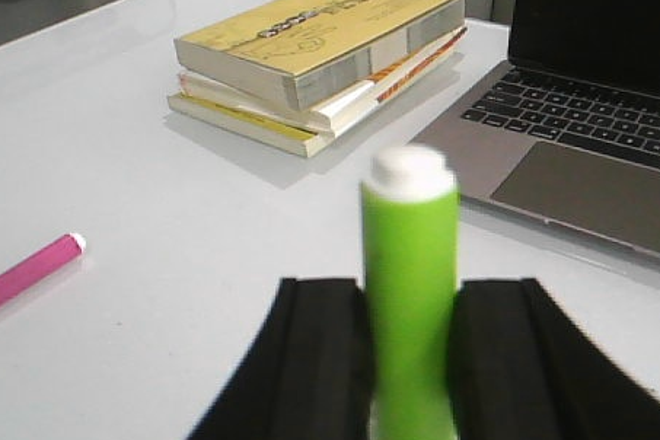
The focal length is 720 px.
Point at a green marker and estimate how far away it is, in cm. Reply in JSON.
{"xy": [410, 187], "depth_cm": 9.9}
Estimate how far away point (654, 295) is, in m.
0.41
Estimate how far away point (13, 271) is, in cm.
41.8
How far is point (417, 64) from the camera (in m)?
0.64
